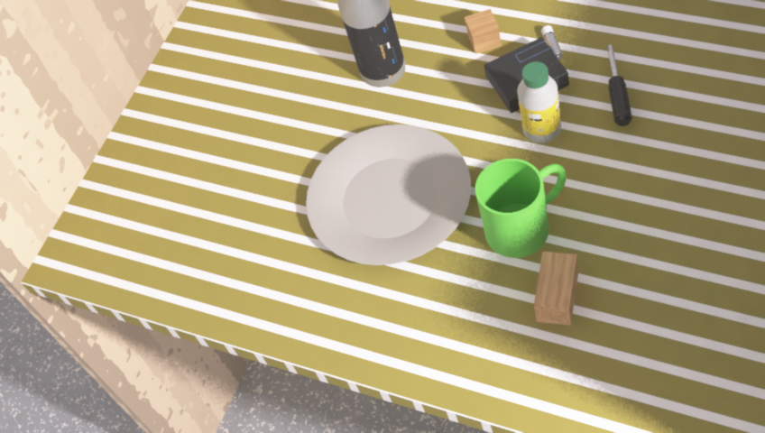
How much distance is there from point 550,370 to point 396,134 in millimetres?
373

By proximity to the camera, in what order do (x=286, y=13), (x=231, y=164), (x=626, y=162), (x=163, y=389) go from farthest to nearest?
1. (x=163, y=389)
2. (x=286, y=13)
3. (x=231, y=164)
4. (x=626, y=162)

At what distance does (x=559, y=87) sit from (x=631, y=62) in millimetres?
98

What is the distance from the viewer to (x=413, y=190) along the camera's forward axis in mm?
1418

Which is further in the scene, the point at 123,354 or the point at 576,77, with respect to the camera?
the point at 123,354

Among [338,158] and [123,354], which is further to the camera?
[123,354]

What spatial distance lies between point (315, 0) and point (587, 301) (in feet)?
2.011

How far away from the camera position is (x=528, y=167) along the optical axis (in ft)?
4.269

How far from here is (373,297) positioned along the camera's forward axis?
135.3cm

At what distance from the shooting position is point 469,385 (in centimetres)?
127.1

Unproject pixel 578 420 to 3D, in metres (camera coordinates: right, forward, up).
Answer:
(0.209, 1.226, -0.217)

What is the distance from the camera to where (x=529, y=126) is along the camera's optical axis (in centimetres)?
140.5

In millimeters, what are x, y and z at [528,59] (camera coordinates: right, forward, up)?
(185, 1464, 199)

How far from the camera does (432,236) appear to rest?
136.7 cm

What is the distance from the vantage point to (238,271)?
1.409 metres

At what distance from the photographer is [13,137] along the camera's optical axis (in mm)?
1388

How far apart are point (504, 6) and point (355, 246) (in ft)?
1.353
